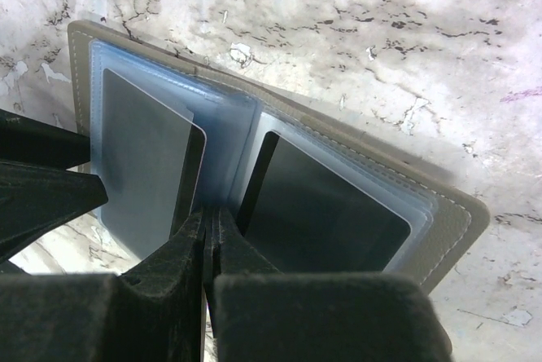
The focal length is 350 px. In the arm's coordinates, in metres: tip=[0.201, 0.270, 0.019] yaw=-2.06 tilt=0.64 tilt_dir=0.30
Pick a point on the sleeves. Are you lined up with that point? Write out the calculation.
Sleeves: pixel (319, 207)
Where the gripper would land if lowered straight down: (219, 203)
Offset right in the image ≈ 0.045 m
Offset up in the image ≈ 0.016 m
Image right, in the arm's axes = (cos(yaw), sin(yaw)) = (cos(-2.06), sin(-2.06)) = (-0.470, -0.883)
Image up, in the arm's axes = (-sin(yaw), cos(yaw)) = (0.883, -0.470)
Move = offset right × image right + offset up × image up = 0.045 × (-0.470, -0.883) + 0.016 × (0.883, -0.470) = (-0.007, -0.047) m
Goal = tip + move = (0.201, 0.270) + (-0.007, -0.047) = (0.194, 0.223) m
Distance to move = √((-0.007)² + (-0.047)²) = 0.048 m
Lined up (within 0.02 m)? 0.048 ≥ 0.02, so no
